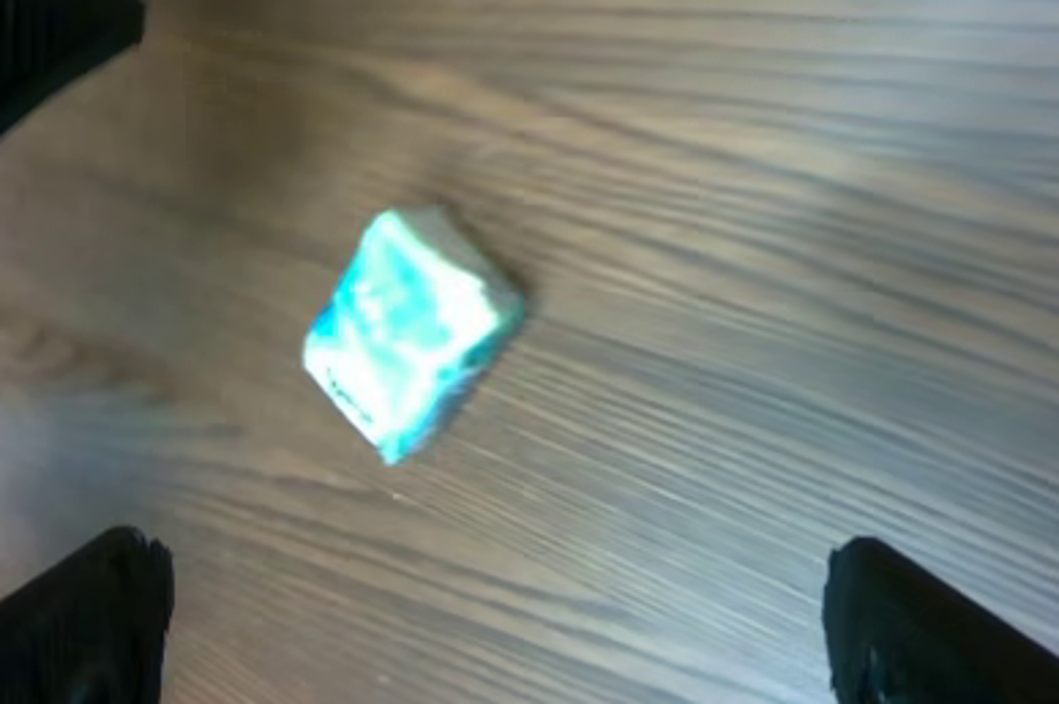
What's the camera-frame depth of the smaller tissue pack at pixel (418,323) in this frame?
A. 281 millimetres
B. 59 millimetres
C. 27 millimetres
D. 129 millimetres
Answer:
A
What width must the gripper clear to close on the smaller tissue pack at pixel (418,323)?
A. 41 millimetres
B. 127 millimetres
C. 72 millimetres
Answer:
C
